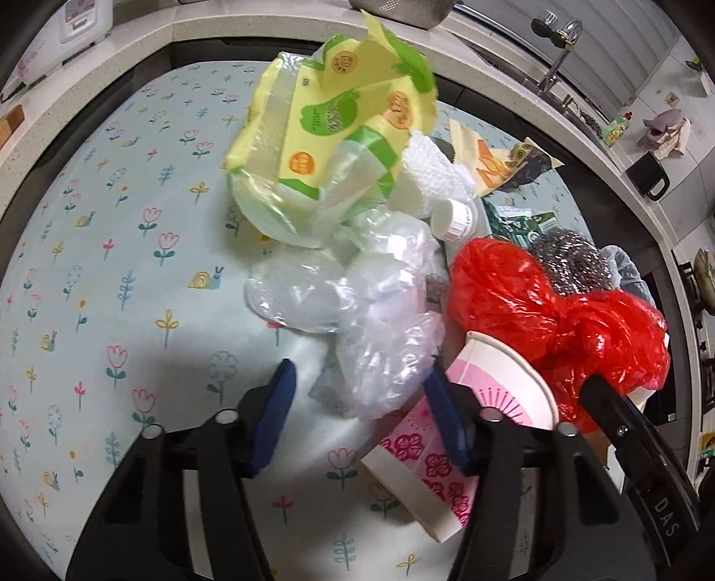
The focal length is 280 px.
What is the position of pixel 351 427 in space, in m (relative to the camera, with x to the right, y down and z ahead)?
(-0.004, 0.069, 0.125)

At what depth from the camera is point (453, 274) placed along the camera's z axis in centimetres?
14.0

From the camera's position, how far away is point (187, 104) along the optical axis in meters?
0.204

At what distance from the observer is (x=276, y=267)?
0.457 feet

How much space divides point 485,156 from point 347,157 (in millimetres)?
194

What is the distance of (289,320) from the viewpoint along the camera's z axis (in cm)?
13.4

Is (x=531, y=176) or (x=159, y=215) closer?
(x=159, y=215)

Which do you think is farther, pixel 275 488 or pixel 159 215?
pixel 159 215

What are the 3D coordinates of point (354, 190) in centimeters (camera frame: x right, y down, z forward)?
(-0.2, -4.0, 10.6)

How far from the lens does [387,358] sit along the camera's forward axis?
0.372ft

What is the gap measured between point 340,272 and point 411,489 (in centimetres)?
10.1

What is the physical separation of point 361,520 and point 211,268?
0.526 ft

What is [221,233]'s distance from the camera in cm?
15.2

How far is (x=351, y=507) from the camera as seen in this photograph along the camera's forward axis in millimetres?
107

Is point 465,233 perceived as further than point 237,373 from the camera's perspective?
Yes

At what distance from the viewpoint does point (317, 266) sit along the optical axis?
13.3 centimetres

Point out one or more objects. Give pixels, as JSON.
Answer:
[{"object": "clear bag", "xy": [370, 313]}]

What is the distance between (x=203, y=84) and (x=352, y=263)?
1.054ft
